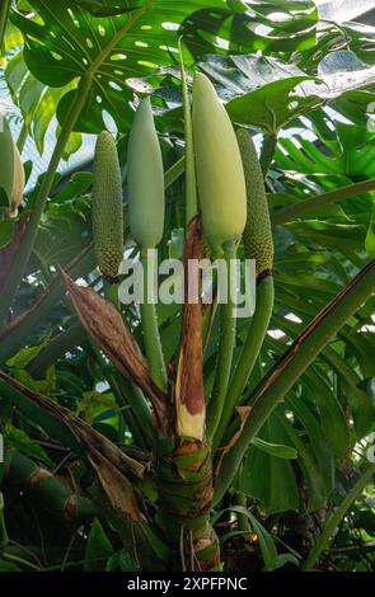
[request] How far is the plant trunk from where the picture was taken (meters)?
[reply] Estimated at 1.61 m.
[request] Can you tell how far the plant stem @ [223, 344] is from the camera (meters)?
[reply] Estimated at 1.68 m.
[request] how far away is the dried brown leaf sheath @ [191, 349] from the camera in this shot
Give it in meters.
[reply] The dried brown leaf sheath @ [191, 349] sits about 1.56 m away.
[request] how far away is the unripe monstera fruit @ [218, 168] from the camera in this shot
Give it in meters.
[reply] About 1.60 m from the camera.
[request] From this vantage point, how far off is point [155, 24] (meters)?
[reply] Roughly 2.41 m from the viewpoint.
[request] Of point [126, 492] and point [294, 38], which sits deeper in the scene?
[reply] point [294, 38]
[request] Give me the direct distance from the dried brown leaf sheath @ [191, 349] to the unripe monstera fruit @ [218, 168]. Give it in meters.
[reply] Around 0.27 m, point to point.
